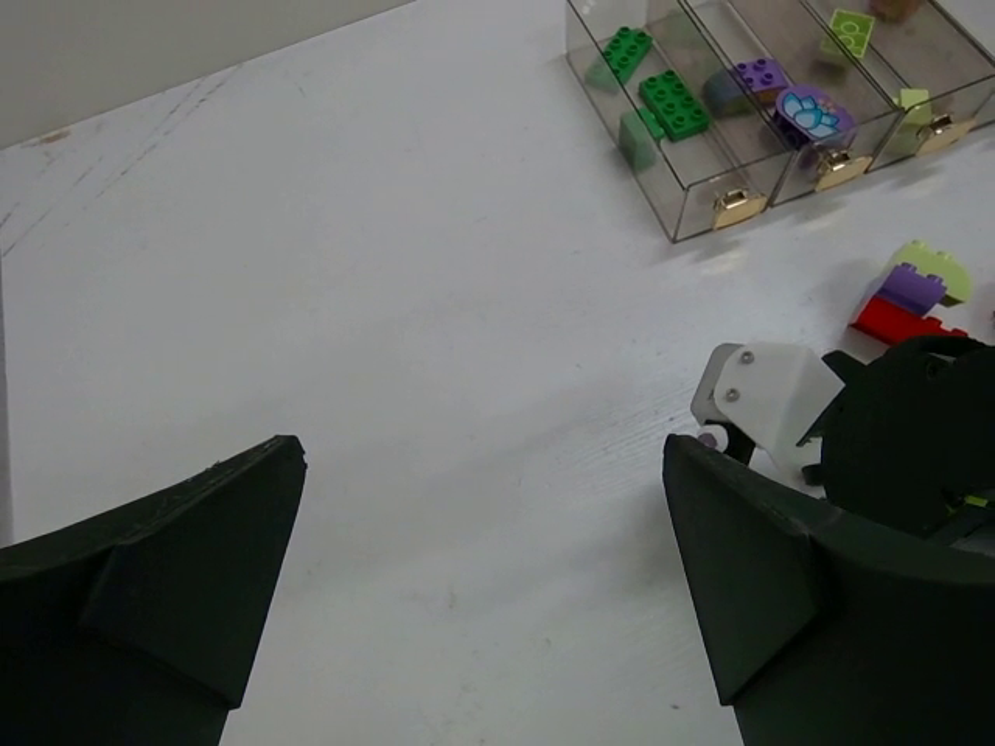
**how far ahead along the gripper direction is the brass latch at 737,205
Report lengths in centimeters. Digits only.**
27.5

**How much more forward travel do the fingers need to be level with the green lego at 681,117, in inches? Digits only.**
15.6

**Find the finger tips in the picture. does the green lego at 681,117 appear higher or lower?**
higher

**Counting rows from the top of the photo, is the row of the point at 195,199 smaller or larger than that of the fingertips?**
smaller

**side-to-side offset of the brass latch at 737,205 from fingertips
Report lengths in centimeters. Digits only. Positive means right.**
16.9

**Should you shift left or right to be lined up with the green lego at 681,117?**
right

